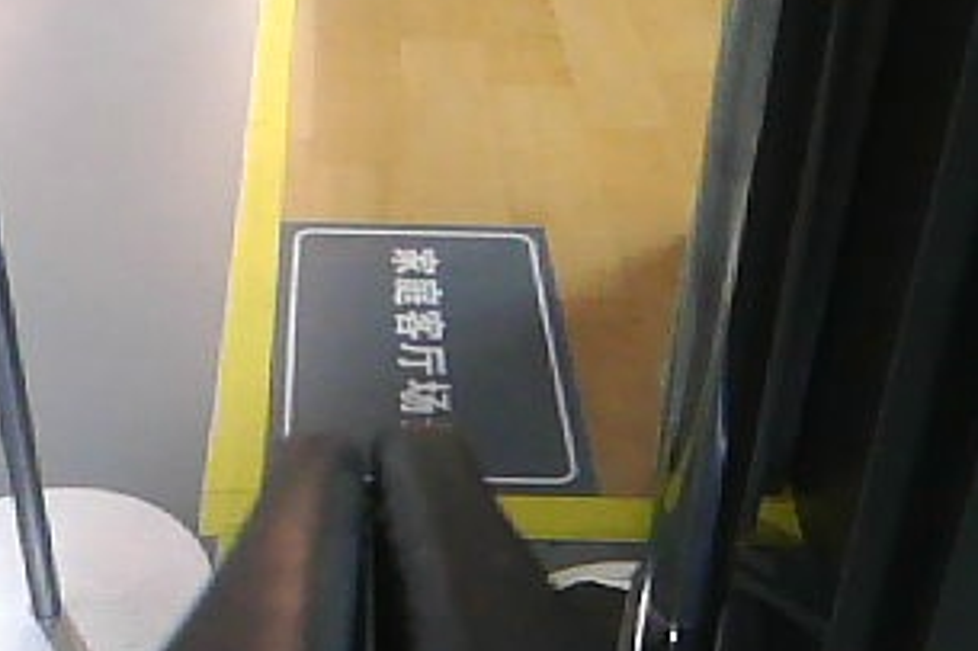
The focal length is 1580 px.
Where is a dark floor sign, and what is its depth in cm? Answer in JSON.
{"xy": [412, 325], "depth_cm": 165.2}
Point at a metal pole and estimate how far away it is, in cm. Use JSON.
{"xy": [11, 412], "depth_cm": 113.8}
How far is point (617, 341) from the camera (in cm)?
163.4
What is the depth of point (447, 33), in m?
2.251
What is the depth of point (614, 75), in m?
2.140
